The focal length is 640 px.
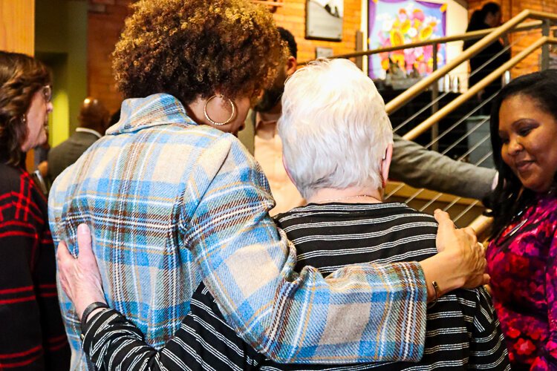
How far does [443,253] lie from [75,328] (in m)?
0.84

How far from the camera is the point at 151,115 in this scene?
1346mm

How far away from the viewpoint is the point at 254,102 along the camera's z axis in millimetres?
1545

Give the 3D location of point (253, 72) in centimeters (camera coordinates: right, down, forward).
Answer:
(-6, -26, 145)

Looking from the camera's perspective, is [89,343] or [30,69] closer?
[89,343]

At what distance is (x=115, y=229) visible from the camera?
1.28 metres

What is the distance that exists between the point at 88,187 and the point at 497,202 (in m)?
1.63

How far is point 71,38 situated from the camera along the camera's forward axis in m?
8.11

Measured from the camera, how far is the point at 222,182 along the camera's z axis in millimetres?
1177

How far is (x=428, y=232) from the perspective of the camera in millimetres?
1291

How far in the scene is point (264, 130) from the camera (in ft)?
8.67

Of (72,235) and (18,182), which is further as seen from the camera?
(18,182)

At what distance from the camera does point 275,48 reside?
59.9 inches

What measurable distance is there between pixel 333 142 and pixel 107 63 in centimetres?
734

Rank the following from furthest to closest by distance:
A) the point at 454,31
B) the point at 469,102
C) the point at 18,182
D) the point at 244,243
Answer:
the point at 454,31 → the point at 469,102 → the point at 18,182 → the point at 244,243

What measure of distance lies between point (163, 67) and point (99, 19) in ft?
23.7

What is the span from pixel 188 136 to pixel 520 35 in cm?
1058

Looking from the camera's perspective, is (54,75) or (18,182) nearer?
(18,182)

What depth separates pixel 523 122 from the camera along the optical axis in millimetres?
2127

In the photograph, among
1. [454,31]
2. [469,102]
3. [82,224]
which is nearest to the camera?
[82,224]

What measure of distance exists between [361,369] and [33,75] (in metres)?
1.50

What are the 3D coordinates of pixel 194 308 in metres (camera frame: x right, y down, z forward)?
(-0.16, 0.23, 1.22)

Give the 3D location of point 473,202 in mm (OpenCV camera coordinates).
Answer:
(1392, 119, 4570)
